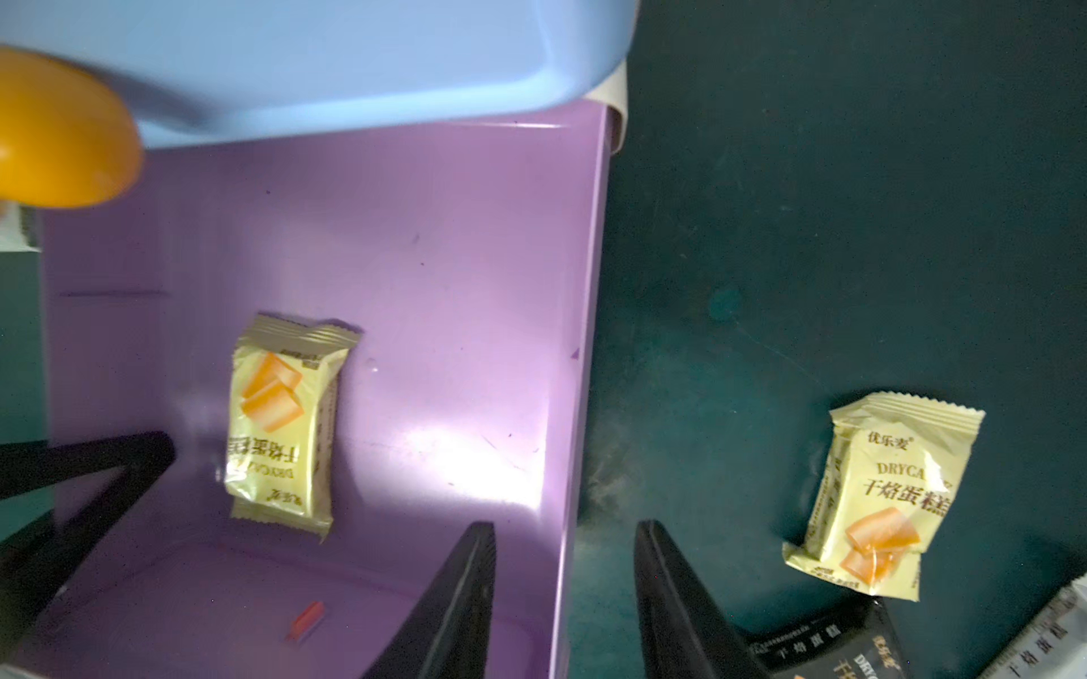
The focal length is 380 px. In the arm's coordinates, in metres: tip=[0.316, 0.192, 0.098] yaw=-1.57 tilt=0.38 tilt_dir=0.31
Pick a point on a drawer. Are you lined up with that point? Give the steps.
Drawer: at (471, 263)
Where the gripper would land: (576, 444)
Gap right in the image ≈ -0.047 m
Gap up in the image ≈ 0.072 m
Image right, in the arm's axes = (cos(yaw), sin(yaw)) = (cos(-1.57), sin(-1.57)) = (0.001, -1.000)
Image up, in the arm's axes = (-sin(yaw), cos(yaw)) = (1.000, 0.001)
Move = gap right × image right + gap up × image up = -0.047 × (0.001, -1.000) + 0.072 × (1.000, 0.001) = (0.072, 0.047) m
New position = tip + move = (0.316, 0.192) + (0.072, 0.047) = (0.388, 0.239) m
Distance to move = √(0.072² + 0.047²) = 0.086 m
Lined up (within 0.02 m)? 0.086 ≥ 0.02, so no
